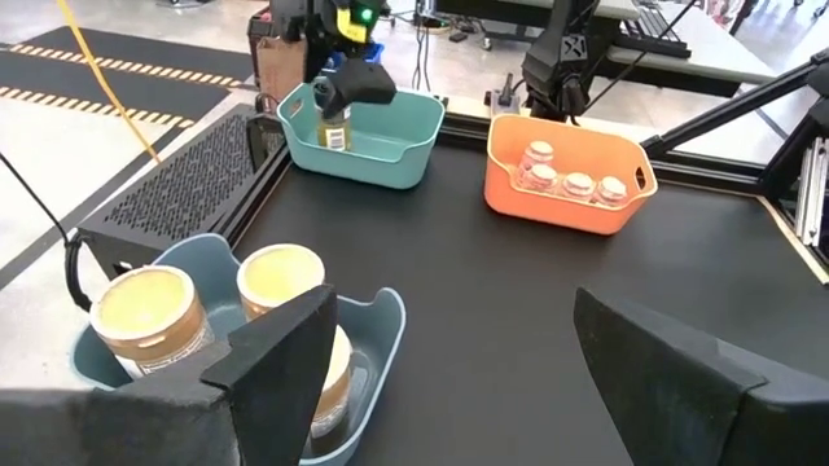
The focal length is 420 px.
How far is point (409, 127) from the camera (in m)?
0.629
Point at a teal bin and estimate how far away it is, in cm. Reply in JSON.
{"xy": [395, 128], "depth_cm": 63.6}
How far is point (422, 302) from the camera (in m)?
0.431
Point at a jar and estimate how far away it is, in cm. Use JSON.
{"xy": [612, 192], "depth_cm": 51.2}
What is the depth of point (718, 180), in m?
0.647
